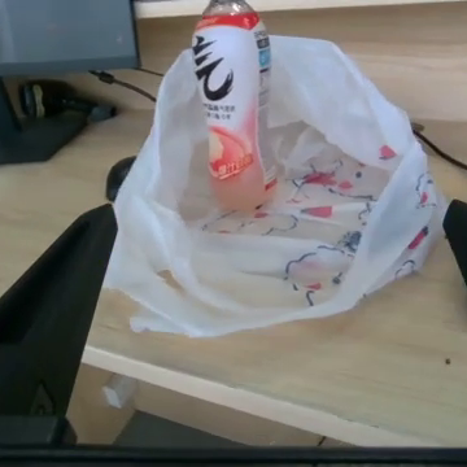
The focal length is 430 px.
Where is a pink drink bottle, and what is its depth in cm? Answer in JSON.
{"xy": [227, 105], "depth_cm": 38.3}
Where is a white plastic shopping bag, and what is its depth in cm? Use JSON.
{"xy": [359, 247], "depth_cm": 34.1}
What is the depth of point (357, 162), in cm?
49.1
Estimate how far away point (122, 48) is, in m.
0.603
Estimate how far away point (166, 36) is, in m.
0.665
